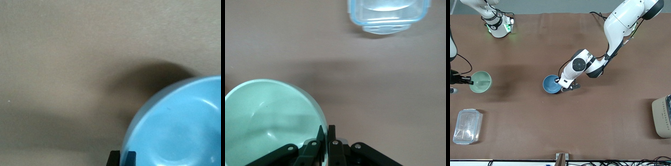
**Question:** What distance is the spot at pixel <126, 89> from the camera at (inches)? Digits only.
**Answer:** 7

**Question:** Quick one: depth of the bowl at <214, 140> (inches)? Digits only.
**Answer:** 7

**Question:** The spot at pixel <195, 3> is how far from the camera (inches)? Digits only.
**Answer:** 6

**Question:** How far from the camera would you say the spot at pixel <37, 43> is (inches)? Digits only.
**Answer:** 6

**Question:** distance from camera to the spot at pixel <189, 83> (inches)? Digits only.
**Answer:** 5

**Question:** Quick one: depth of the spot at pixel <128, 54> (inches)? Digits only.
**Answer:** 7

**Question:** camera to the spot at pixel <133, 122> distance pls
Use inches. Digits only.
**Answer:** 6

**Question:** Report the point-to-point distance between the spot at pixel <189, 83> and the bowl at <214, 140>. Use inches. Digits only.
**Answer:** 3

